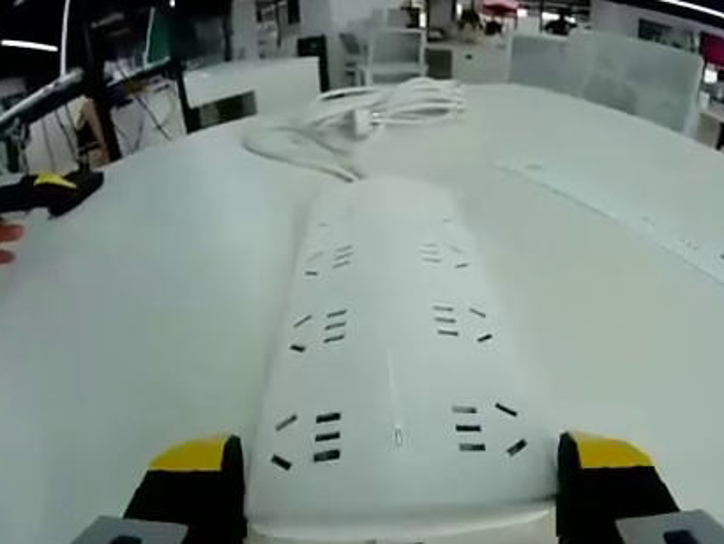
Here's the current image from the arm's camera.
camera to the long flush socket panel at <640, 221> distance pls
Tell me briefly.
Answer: The depth is 23.6 cm.
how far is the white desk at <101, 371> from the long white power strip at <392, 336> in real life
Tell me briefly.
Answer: It's about 15.7 cm.
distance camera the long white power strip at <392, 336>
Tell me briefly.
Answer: About 13.0 cm.
